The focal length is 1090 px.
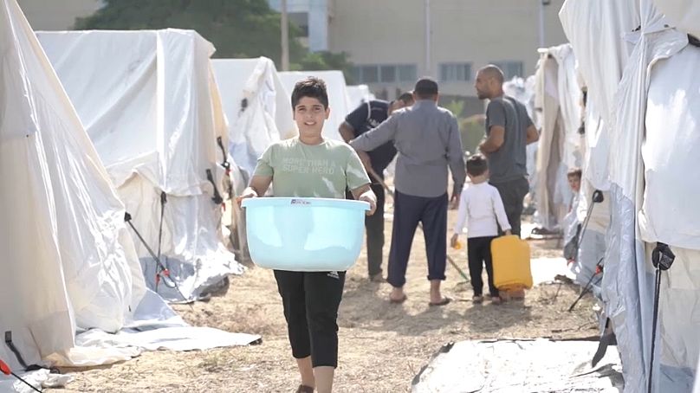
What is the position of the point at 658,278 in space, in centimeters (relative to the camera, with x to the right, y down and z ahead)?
(126, 33, 443)

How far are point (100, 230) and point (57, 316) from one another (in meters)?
1.09

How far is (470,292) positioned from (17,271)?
458 centimetres

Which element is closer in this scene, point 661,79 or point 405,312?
point 661,79

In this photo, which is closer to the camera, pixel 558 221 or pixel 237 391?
pixel 237 391

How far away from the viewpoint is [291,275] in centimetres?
500

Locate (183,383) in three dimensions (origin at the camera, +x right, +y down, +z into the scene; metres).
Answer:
(-0.88, 0.99, 5.76)

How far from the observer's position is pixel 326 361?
4898mm

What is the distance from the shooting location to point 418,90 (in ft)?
28.5

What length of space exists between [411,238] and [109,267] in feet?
9.12

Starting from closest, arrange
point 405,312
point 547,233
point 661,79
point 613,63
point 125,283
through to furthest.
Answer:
point 661,79 → point 613,63 → point 125,283 → point 405,312 → point 547,233

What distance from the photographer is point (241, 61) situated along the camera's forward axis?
13.8 m

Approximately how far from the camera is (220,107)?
10.7m

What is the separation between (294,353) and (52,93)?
2535 mm

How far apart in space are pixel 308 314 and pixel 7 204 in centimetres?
187

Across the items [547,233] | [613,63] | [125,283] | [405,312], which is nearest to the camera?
[613,63]

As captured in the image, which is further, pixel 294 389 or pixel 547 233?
pixel 547 233

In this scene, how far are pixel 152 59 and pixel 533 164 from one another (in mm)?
8751

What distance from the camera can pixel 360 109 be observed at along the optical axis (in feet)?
33.1

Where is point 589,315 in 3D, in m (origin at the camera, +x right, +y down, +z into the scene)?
(1.73, 0.86, 7.88)

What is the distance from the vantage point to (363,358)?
21.1 feet

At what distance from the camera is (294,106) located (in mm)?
5137

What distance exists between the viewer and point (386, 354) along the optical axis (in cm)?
664
